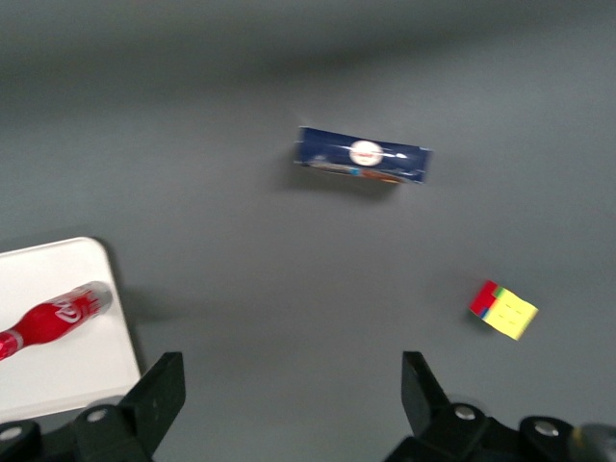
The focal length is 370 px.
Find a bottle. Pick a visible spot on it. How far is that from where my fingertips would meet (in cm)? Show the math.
Where the fingertips would meet: at (289, 358), depth ≈ 15.5 cm
Bottle: at (63, 313), depth ≈ 47.5 cm
Forward = object depth − fingertip depth = 47.5 − 15.5 = 32.0 cm
Right of the fingertips ≈ -31.3 cm
Down from the fingertips ≈ 5.3 cm
Distance = √(forward² + right² + down²) = √(32.0² + (-31.3)² + 5.3²) = 45.1 cm
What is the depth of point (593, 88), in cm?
54.6
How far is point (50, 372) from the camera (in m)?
0.594
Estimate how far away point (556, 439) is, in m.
0.083
